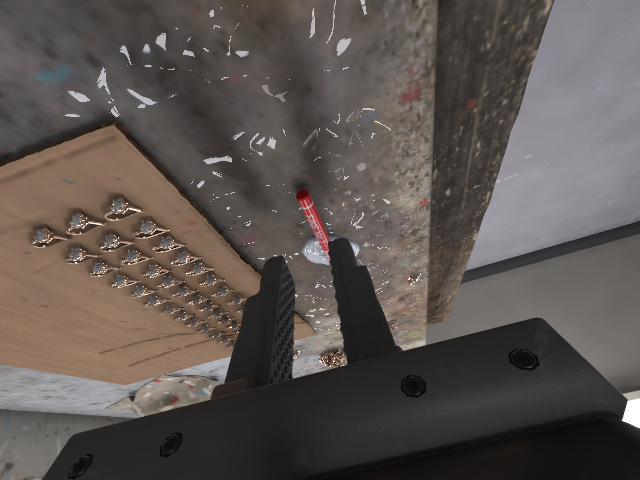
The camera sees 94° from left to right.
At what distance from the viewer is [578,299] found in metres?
1.808

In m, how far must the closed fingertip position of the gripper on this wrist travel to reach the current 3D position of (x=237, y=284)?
0.079

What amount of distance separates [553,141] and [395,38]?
4.878 feet

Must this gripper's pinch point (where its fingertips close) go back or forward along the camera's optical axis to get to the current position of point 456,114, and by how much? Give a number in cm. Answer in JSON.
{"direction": "forward", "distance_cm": 2.1}

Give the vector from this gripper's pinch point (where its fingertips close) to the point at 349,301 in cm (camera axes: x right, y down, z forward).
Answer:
(1.5, 0.9, -5.1)

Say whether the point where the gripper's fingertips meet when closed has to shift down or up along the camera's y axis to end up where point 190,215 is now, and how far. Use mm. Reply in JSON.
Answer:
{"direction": "up", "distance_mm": 24}

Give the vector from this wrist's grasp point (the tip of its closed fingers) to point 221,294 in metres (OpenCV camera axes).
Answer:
(-0.062, 0.025, 0.050)

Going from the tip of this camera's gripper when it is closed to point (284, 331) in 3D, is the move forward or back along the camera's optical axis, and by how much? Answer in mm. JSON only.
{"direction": "back", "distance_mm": 42}

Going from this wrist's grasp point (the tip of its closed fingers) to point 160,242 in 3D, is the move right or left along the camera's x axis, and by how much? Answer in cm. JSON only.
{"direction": "left", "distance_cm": 7.8}

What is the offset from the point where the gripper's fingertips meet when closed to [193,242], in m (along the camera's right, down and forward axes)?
(-0.065, -0.011, 0.011)

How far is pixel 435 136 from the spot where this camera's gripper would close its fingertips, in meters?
0.112

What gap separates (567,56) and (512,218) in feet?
2.901

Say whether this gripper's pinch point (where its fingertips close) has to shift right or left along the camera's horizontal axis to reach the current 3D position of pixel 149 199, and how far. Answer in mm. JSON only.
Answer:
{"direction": "left", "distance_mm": 73}

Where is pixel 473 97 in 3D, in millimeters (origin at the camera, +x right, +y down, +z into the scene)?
(86, -80, 168)

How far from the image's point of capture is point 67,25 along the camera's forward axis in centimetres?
8.5

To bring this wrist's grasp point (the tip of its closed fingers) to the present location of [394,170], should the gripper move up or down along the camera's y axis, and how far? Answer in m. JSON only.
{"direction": "up", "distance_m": 0.048}

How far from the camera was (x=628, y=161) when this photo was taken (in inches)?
55.70

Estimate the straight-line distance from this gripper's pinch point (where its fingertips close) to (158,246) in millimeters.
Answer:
80

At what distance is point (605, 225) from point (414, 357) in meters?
2.570

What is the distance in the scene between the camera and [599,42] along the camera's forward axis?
36.03 inches
